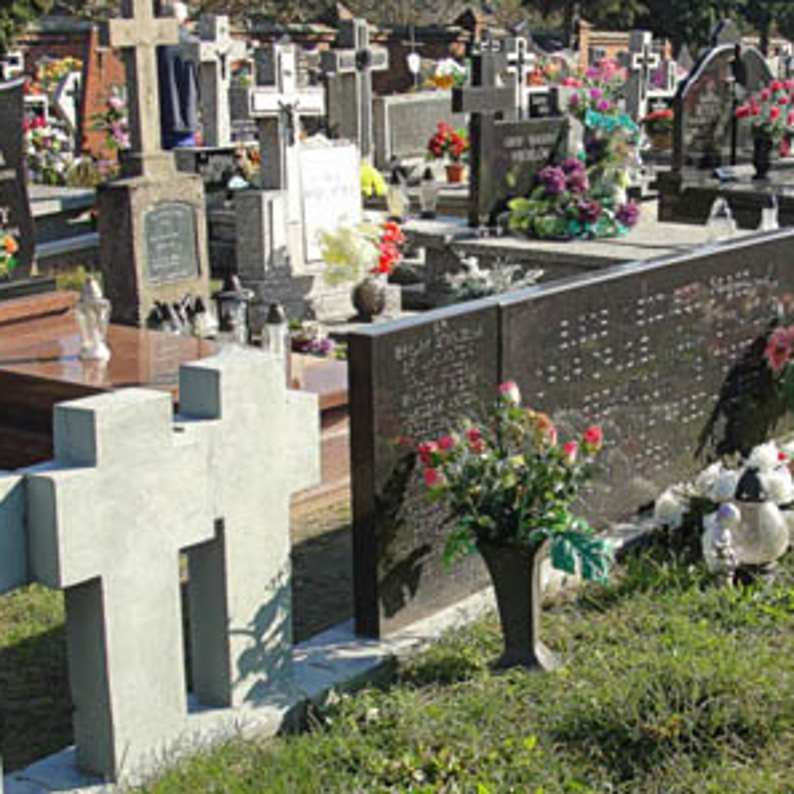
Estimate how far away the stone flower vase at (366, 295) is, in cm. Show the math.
Endpoints: (371, 273), (371, 321)
Real size ~ 32.5 cm
Apparent size = 321 - 273 = 48 px
Focal length ~ 1520 px
Depth = focal length * real size / apparent size = 1520 * 32.5 / 48 = 1029.2 cm
